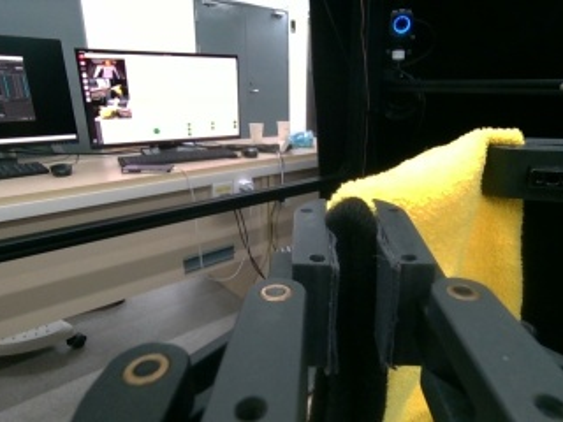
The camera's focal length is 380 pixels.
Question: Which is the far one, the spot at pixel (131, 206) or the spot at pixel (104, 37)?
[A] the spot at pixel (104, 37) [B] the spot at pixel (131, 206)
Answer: A

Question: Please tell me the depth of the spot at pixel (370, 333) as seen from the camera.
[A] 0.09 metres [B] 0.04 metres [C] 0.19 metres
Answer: A

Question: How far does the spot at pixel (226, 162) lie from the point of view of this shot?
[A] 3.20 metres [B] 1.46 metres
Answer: B

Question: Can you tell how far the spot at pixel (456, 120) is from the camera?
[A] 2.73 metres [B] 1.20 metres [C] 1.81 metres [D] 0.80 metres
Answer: B

